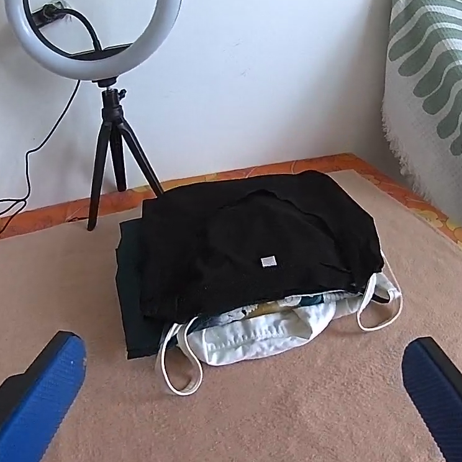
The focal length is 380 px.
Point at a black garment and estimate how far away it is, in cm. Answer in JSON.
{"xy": [223, 247], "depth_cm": 35.8}
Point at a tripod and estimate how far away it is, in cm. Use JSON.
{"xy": [115, 129], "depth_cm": 52.7}
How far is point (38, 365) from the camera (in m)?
0.084
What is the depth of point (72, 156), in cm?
60.2
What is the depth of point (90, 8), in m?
0.483
